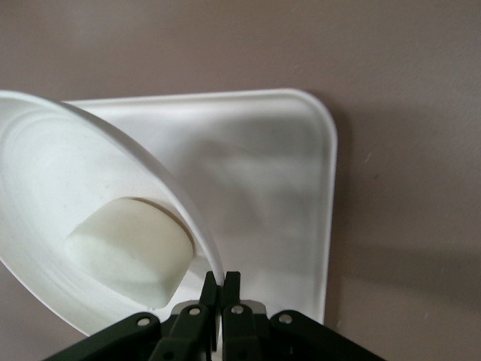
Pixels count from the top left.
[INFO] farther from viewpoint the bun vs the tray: The tray.
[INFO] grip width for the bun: 6.4 cm.
